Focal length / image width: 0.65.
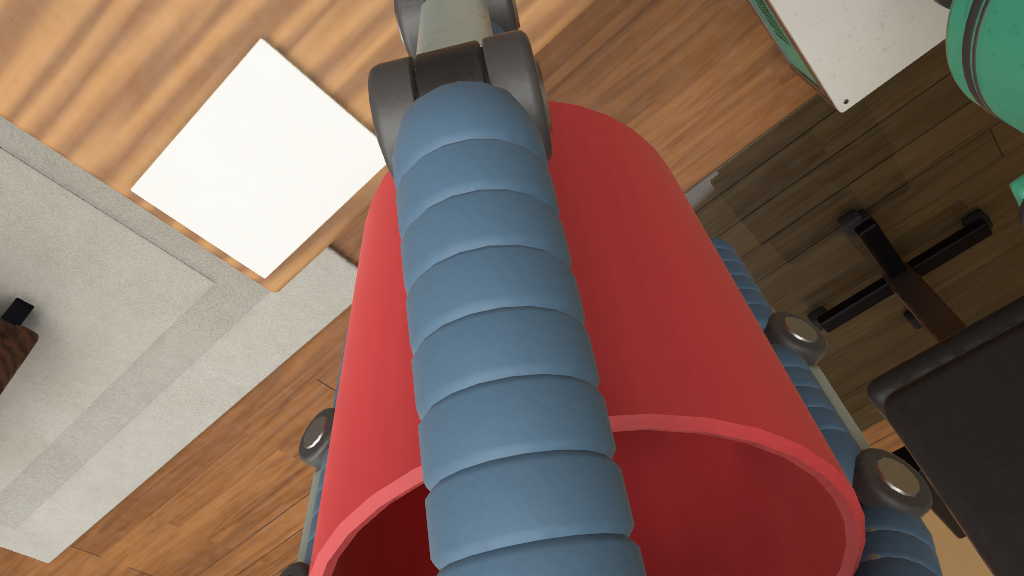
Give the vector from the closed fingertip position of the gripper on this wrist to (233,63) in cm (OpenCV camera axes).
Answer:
(-35.1, -26.6, 67.5)

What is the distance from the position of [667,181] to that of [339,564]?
0.341 ft

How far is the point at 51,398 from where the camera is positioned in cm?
214.4

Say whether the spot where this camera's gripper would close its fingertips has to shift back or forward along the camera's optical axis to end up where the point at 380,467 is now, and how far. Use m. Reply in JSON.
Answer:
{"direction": "back", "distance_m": 0.083}

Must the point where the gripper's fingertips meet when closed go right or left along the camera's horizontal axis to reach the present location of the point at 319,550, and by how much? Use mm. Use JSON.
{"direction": "left", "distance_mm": 29}

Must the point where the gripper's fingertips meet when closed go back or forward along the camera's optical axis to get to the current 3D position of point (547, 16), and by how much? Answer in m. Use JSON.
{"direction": "forward", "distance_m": 0.672}

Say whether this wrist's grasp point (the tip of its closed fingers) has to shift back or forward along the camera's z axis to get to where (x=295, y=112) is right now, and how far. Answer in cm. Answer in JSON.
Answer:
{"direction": "forward", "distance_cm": 71.2}

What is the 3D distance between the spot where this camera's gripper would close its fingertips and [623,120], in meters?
1.668

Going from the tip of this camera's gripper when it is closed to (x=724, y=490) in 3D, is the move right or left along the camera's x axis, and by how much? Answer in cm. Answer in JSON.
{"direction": "right", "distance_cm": 4.5}

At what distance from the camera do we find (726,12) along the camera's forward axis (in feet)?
5.304

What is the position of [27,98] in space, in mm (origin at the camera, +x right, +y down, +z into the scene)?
(-611, -239, 855)

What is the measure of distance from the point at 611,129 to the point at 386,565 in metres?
0.108

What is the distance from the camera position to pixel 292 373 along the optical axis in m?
2.207

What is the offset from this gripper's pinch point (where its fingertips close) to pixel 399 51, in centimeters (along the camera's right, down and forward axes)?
(-14.4, -28.4, 68.3)

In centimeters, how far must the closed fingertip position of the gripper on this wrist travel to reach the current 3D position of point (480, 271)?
12.1

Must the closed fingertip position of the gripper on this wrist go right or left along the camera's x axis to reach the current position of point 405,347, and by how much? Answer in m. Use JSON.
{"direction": "left", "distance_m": 0.019}

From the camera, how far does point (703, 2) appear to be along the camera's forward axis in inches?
62.91

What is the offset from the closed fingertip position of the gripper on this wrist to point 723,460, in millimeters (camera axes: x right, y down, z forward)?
(46, 54, -22)

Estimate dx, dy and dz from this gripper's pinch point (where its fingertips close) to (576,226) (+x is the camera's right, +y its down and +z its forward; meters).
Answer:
(0.009, 0.004, -0.057)

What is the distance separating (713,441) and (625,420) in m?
0.084
